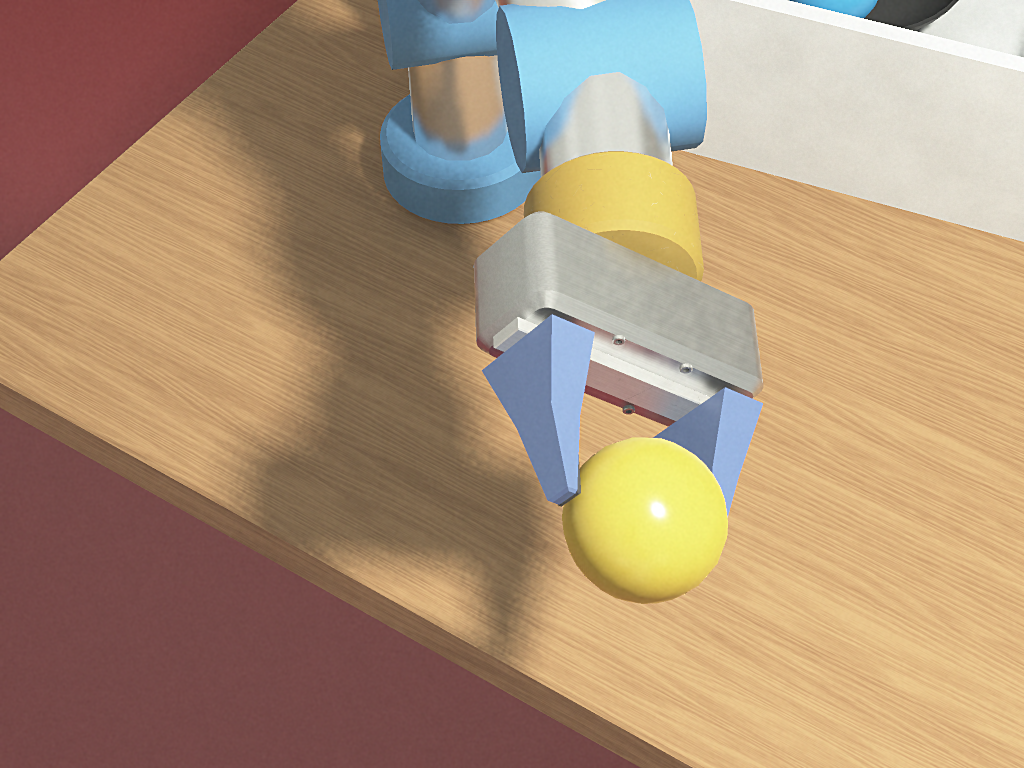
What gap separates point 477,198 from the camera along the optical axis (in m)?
1.171

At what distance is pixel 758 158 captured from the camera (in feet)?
3.960

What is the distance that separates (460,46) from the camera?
1.103 m

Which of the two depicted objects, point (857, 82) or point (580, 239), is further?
point (857, 82)

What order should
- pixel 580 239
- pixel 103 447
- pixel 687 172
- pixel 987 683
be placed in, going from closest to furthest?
pixel 580 239
pixel 987 683
pixel 103 447
pixel 687 172

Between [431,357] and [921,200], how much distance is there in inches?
11.81

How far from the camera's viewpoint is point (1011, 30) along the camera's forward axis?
1288 millimetres

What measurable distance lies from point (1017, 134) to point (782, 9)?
145 millimetres

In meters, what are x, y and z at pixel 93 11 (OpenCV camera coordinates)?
(-0.561, -0.499, 2.742)

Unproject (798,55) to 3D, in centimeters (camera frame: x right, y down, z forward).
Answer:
(15.9, -18.3, 113.9)

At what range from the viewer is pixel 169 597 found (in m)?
2.113

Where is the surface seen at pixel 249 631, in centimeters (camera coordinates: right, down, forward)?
(-26.7, 25.2, 208.3)

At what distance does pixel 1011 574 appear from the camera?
1020 mm

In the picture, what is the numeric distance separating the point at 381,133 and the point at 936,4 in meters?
0.366

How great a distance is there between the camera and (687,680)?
984 mm

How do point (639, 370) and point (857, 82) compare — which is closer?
point (639, 370)

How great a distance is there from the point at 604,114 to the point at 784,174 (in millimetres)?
388

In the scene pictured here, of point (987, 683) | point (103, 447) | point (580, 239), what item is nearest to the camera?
point (580, 239)

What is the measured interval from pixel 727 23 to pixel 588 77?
12.31 inches

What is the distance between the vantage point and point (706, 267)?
3.817 feet

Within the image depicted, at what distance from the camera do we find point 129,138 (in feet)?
8.449

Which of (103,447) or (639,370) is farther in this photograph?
(103,447)

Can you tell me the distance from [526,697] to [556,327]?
305mm
